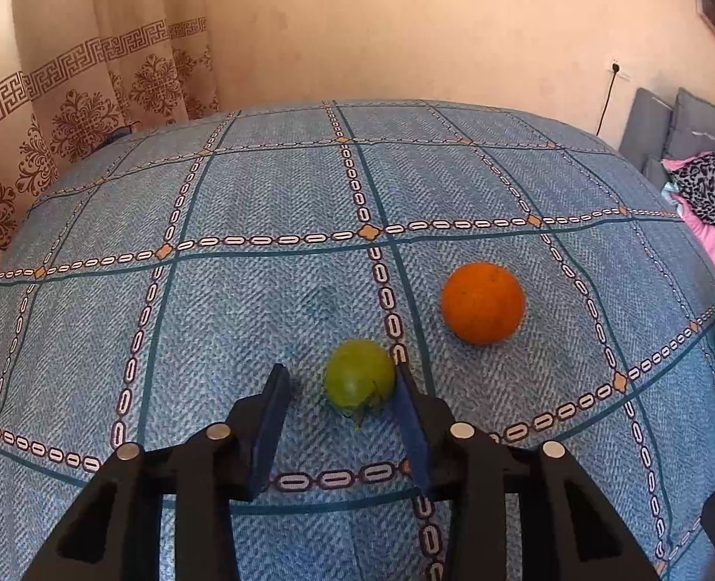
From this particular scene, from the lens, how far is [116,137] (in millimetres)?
339

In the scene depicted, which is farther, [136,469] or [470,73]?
[470,73]

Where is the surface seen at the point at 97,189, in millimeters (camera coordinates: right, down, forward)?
(-252, -100, 216)

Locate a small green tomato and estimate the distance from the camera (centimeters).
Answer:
(360,373), 11.1 centimeters

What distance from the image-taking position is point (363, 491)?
0.10 m

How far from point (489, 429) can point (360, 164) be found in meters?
0.20

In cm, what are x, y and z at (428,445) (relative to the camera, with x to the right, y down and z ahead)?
(1.9, 4.0, 7.3)

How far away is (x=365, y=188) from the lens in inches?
8.36

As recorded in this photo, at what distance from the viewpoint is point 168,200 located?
19.9 cm

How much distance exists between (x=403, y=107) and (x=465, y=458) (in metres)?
0.40

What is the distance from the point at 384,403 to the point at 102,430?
0.13 meters

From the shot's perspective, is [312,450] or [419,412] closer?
[419,412]

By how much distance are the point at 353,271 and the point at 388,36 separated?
95.2 cm

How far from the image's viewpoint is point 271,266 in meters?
0.17

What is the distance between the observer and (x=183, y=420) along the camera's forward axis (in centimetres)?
10.7

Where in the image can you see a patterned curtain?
(63, 124)

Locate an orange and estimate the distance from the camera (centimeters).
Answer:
(484,302), 12.5 centimeters

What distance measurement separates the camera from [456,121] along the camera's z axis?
32.8 cm

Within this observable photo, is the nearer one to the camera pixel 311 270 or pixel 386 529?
pixel 386 529

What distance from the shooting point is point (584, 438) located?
0.11 meters

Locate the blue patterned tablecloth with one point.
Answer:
[262,312]
